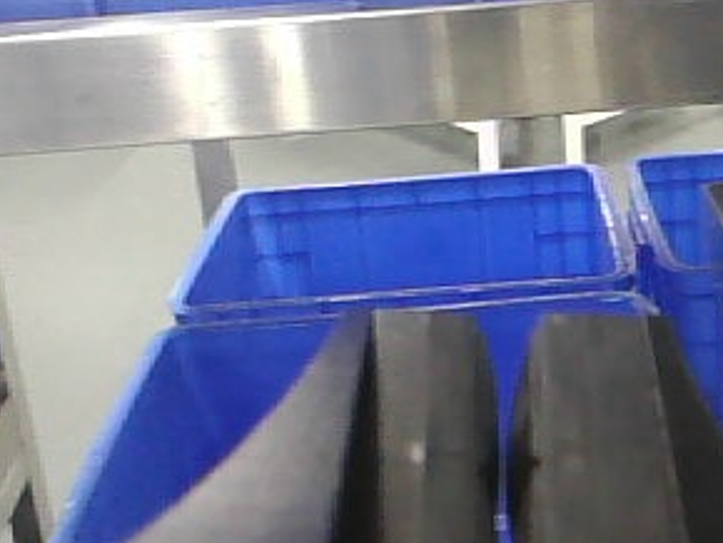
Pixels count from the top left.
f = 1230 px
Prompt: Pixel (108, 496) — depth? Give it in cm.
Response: approximately 90.8 centimeters

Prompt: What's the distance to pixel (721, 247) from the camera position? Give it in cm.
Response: approximately 58.1 centimeters

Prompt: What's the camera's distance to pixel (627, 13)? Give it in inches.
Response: approximately 22.8 inches

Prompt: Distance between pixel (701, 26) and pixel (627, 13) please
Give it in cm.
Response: approximately 3.7 centimeters

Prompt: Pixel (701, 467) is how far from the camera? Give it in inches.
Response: approximately 3.7 inches

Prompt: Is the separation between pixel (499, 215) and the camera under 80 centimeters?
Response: no

